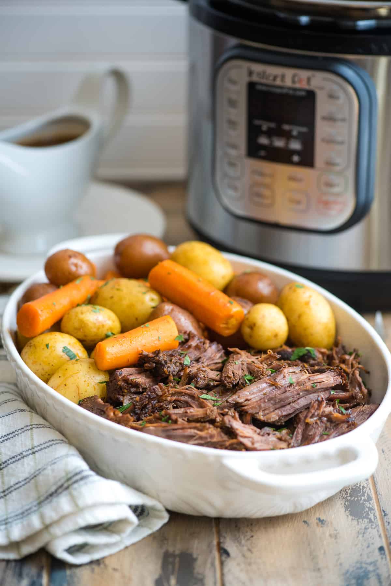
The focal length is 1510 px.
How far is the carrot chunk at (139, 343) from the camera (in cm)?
108.6
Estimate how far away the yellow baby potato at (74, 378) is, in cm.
106.9
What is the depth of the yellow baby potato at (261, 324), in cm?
112.1
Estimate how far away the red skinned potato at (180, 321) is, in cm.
111.9
